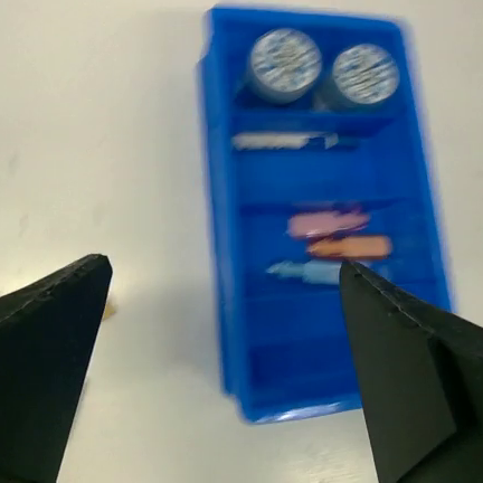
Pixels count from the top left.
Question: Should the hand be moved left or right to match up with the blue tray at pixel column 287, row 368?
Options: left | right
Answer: right

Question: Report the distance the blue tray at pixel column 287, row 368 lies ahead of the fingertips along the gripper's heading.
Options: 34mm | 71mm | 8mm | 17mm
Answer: 71mm

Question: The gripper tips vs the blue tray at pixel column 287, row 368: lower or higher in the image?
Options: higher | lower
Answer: higher

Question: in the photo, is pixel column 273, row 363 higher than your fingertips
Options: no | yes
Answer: no

